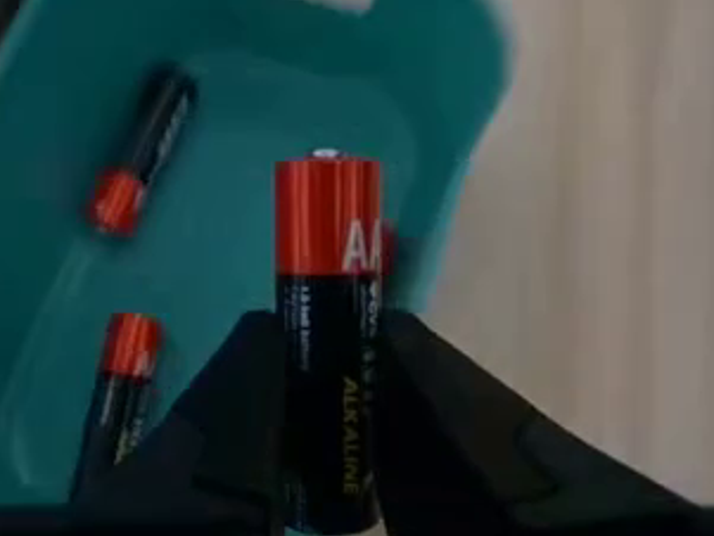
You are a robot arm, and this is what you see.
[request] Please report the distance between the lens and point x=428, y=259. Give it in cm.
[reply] approximately 16.5 cm
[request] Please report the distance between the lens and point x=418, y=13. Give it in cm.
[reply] approximately 17.5 cm
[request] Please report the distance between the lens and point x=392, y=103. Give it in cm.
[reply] approximately 20.5 cm
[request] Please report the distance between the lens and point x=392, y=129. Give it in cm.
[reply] approximately 20.4 cm
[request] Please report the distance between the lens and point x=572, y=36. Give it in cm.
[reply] approximately 21.5 cm
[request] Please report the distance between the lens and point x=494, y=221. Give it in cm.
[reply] approximately 20.3 cm
